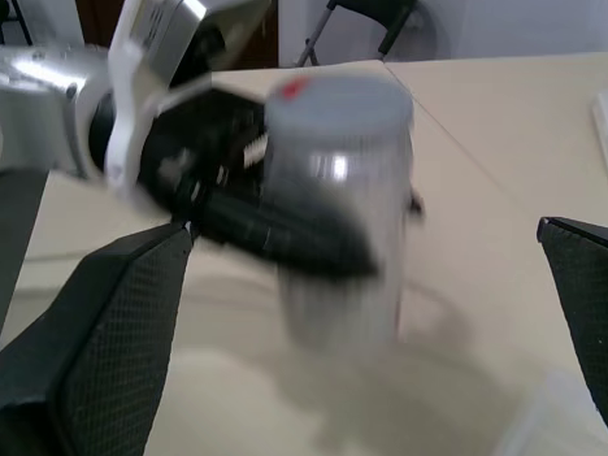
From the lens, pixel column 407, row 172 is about 7 in away.
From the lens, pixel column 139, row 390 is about 3 in away.
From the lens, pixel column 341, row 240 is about 7 in away.
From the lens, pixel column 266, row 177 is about 7 in away.
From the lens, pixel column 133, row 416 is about 3 in away.
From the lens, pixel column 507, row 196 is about 17 in away.
